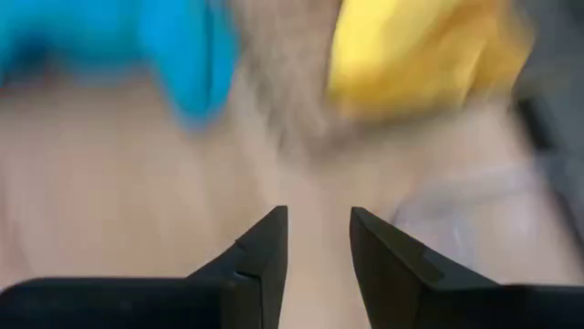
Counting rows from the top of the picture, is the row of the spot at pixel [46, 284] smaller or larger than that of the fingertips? larger
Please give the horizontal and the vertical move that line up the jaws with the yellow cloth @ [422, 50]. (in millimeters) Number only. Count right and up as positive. (94, 60)
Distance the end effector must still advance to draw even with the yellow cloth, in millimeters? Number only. 163
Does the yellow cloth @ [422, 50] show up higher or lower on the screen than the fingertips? higher
